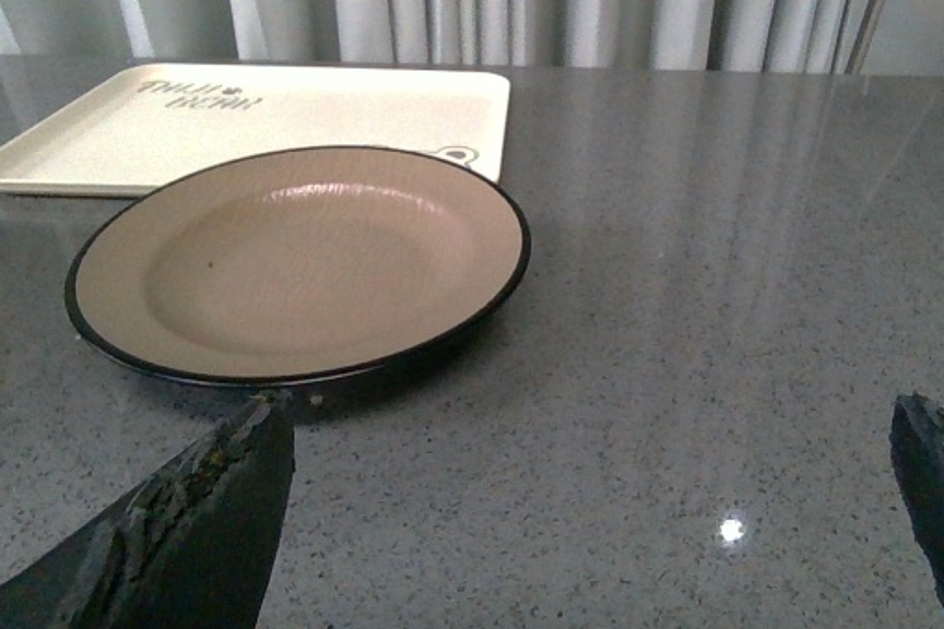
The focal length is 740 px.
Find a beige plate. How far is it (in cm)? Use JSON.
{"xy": [300, 267], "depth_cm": 41.5}
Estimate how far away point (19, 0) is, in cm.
78.0
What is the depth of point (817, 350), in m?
0.385
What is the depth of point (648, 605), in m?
0.257
